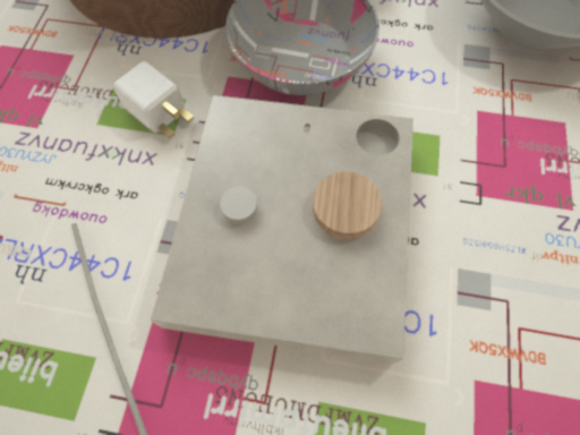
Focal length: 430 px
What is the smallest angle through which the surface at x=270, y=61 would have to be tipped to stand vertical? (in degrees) 90 degrees.
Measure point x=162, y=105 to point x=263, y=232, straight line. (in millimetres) 145 millimeters.
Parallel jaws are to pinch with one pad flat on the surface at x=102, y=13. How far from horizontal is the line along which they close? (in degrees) 3 degrees.
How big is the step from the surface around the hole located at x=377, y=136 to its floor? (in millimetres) 14 millimeters.
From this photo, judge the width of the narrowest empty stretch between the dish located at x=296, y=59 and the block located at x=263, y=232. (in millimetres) 14 millimeters.
